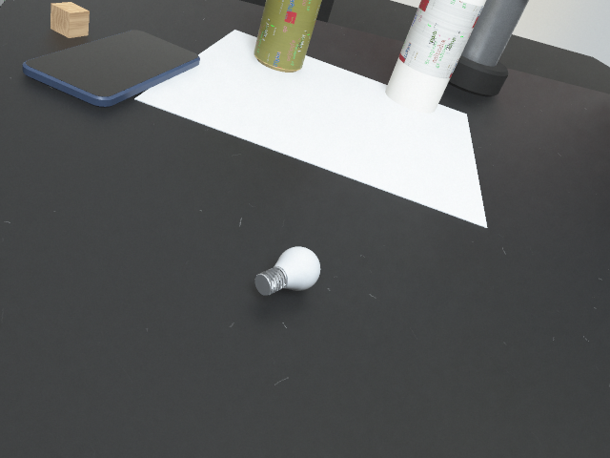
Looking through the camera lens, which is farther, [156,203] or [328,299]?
[156,203]

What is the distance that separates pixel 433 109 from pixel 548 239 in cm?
21.8

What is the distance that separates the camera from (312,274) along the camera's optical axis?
269 millimetres

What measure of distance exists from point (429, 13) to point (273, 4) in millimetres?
154

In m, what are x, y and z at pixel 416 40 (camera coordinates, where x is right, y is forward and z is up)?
(0.113, 0.537, 0.192)

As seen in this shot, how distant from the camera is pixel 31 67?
1.235 ft

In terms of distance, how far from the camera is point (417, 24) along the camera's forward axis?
0.533 m

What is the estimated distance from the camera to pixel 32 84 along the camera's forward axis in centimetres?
37.6

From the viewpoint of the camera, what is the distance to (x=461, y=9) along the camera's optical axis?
50.7 cm

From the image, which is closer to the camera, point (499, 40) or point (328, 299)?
point (328, 299)

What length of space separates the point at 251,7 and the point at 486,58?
320mm

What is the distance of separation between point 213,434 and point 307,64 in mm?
467

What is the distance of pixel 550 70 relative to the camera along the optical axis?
4.479 metres

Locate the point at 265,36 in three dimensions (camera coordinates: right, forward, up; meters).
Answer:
(-0.040, 0.526, 0.192)

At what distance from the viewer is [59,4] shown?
45.5cm

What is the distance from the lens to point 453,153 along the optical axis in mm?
502

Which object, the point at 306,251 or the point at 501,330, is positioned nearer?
the point at 306,251
